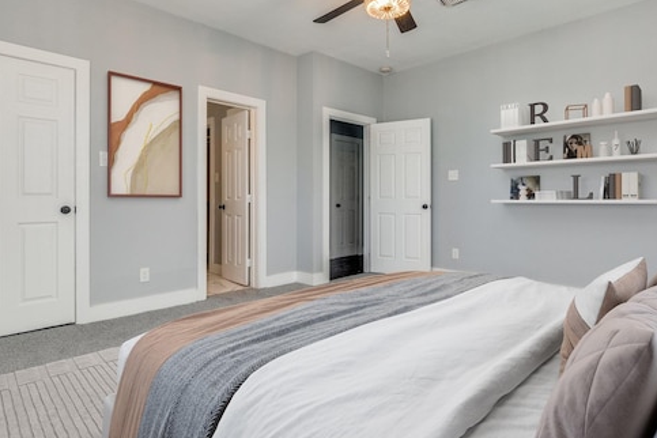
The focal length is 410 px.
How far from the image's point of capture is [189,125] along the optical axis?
401 centimetres

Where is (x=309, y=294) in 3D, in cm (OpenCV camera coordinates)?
(-8, 31, 171)

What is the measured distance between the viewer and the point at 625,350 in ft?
1.86

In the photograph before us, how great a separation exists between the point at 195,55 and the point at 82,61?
40.6 inches

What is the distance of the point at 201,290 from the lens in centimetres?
414

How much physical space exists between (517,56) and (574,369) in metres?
4.59

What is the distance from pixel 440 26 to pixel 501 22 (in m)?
0.59

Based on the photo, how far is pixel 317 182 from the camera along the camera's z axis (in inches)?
193

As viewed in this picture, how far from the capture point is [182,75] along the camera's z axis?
395 centimetres

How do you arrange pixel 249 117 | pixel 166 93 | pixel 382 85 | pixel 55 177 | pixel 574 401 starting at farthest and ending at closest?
pixel 382 85
pixel 249 117
pixel 166 93
pixel 55 177
pixel 574 401

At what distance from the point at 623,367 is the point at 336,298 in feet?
3.74

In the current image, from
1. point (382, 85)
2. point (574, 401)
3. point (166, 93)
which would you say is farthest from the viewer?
point (382, 85)

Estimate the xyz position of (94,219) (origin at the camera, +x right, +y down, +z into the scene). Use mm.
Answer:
(-1941, 4, 3450)

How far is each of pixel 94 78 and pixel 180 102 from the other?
725 millimetres

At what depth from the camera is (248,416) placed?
866mm

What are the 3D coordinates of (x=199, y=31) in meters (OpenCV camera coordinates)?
(-1.27, -1.85, 4.07)

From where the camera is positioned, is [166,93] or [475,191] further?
[475,191]

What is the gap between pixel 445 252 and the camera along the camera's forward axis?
5.04m

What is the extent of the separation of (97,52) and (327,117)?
8.05ft

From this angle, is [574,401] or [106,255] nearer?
[574,401]

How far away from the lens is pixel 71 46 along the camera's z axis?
130 inches

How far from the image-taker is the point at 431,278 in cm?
203
